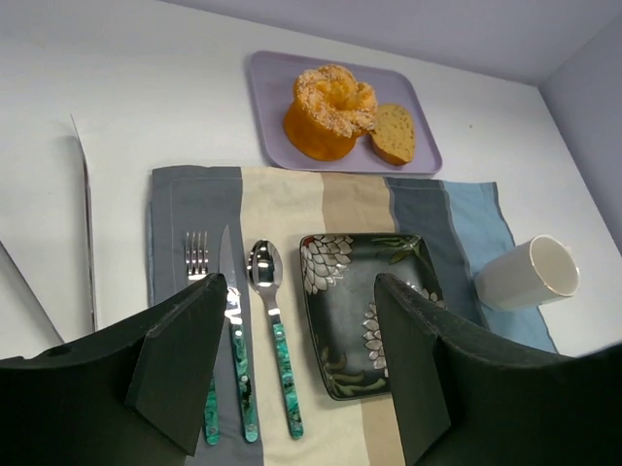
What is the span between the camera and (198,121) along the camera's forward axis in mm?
498

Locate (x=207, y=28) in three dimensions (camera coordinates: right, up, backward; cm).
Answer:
(-16.3, 32.2, -57.8)

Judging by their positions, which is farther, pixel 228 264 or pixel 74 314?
pixel 228 264

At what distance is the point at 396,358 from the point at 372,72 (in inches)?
25.78

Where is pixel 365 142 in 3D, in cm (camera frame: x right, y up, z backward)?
(8.1, 15.1, -59.4)

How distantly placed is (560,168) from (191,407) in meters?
0.880

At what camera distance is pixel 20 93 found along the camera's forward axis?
427 millimetres

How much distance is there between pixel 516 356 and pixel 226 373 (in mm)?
353

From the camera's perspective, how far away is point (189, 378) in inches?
4.27

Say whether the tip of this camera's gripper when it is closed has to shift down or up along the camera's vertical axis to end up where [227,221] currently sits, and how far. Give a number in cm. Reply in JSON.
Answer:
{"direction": "up", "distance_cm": 3.6}

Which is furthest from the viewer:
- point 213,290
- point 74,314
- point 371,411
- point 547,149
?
point 547,149

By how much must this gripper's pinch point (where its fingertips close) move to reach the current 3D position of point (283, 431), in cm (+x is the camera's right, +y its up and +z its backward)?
(-2.4, -17.5, -22.5)

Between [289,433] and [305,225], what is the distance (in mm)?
240

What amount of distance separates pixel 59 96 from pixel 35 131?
0.057m

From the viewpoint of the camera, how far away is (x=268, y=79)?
57.8cm

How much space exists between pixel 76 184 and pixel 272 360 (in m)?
0.283

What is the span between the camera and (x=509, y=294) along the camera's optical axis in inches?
19.52

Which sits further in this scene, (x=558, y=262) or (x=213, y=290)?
(x=558, y=262)

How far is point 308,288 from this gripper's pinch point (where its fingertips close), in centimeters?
28.8

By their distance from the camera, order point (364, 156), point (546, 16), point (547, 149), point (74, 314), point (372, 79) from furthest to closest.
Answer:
point (547, 149)
point (546, 16)
point (372, 79)
point (364, 156)
point (74, 314)

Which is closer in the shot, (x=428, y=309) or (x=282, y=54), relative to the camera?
(x=428, y=309)

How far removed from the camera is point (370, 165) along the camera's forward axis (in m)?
0.577

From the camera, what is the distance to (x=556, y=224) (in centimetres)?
68.9

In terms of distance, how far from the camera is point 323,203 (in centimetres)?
51.0

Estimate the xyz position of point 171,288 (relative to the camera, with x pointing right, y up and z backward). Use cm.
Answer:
(-14.7, -5.2, -39.3)

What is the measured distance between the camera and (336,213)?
0.515 meters

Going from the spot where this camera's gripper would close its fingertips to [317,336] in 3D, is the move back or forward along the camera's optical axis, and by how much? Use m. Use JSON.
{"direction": "forward", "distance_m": 0.266}
